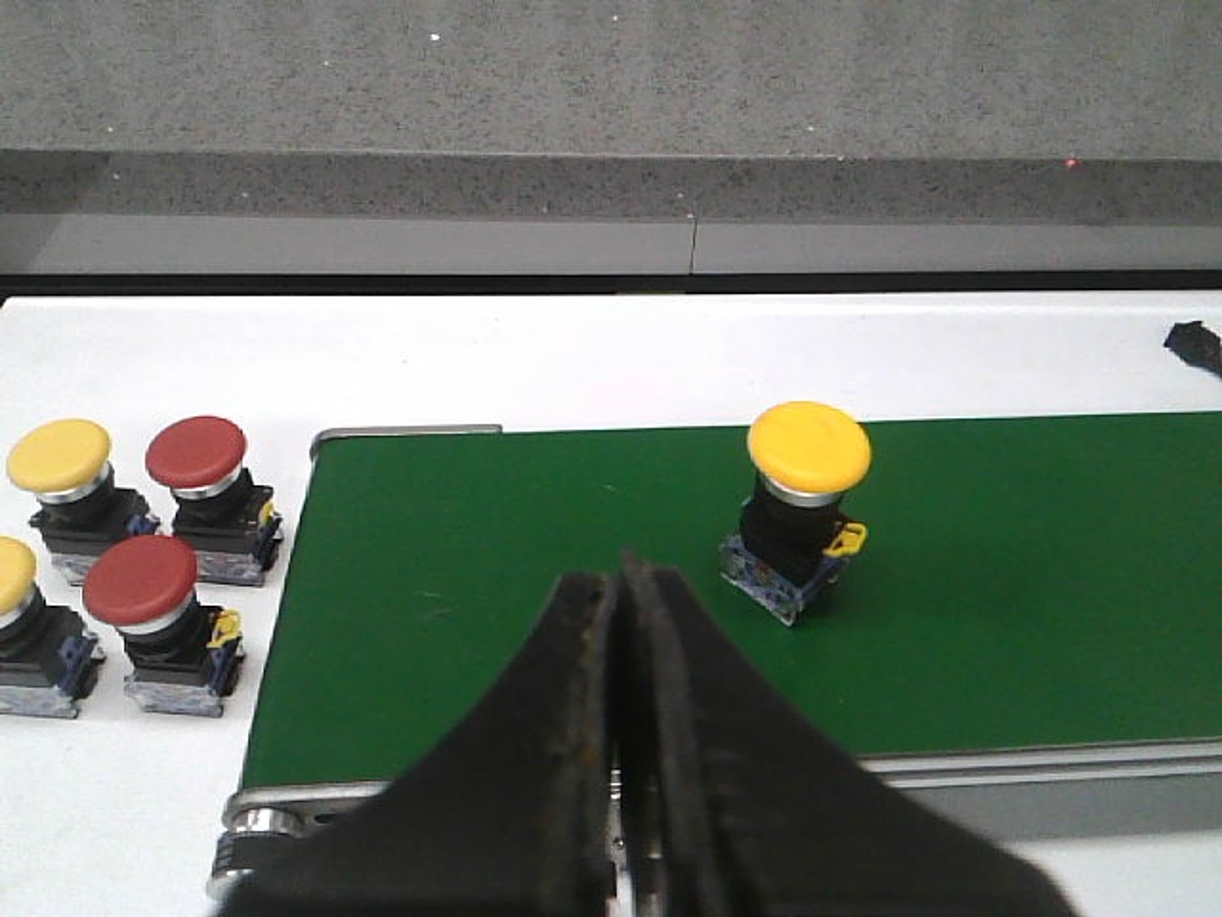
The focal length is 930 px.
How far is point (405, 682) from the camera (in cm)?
31.3
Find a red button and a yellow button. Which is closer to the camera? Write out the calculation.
Red button: at (193, 453), depth ≈ 37.5 cm
Yellow button: at (804, 444), depth ≈ 29.5 cm
Depths: 29.5 < 37.5
Answer: yellow button
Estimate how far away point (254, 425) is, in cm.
49.1
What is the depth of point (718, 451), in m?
0.392
